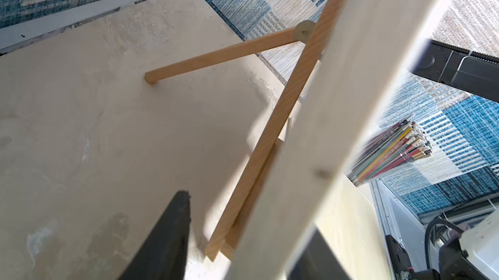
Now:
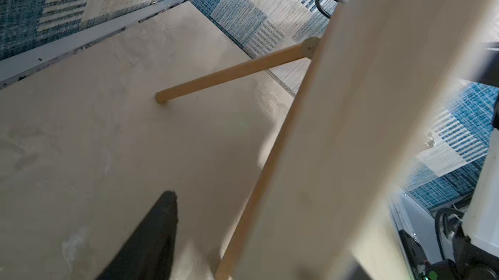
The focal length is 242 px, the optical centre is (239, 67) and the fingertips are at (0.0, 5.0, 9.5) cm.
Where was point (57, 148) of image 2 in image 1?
[32, 132]
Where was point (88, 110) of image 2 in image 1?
[70, 94]
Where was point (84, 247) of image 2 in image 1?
[52, 240]
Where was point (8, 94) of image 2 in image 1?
out of view
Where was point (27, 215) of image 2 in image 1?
out of view
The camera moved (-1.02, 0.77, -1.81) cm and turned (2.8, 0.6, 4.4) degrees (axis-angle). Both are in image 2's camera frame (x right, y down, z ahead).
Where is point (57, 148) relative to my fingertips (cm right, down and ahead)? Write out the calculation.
Same point in image 1: (32, 132)
Lens distortion: small
With the camera's turn undone = (32, 132) rotated by (-2.8, -0.6, -4.4) degrees = (30, 162)
Parallax in x = 30 - 57 = -27 px
Pixels from centre = 30 - 239 = -209 px
Depth = (focal length * move right - pixels from centre * move ahead) / parallax = (242 * (-1.02) - (-209) * (-1.81)) / (-27) = (-246.84 - 378.29) / (-27) = -625.13 / (-27) = 23.2 cm
Right of the camera ≈ -17.5 cm
Down from the camera ≈ 7.2 cm
Offset = (right, down, depth) - fingertips = (-17.5, 7.2, 23.2) - (0.0, 5.0, 9.5) = (-17.5, 2.2, 13.7) cm
If I closed now, would that point be between the fingertips? no
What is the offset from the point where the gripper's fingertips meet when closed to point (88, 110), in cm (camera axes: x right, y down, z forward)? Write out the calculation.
Same point in image 1: (70, 94)
Lens distortion: small
With the camera's turn undone = (70, 94) rotated by (-2.8, -0.6, -4.4) degrees = (68, 120)
Parallax in x = 68 - 88 = -20 px
Pixels from centre = 68 - 239 = -171 px
Depth = (focal length * move right - pixels from centre * move ahead) / parallax = (242 * (-1.02) - (-171) * (-1.81)) / (-20) = (-246.84 - 309.51) / (-20) = -556.35 / (-20) = 27.8 cm
Right of the camera ≈ -17.3 cm
Down from the camera ≈ 4.7 cm
Offset = (right, down, depth) - fingertips = (-17.3, 4.7, 27.8) - (0.0, 5.0, 9.5) = (-17.3, -0.3, 18.3) cm
If I closed now, would that point be between the fingertips? no
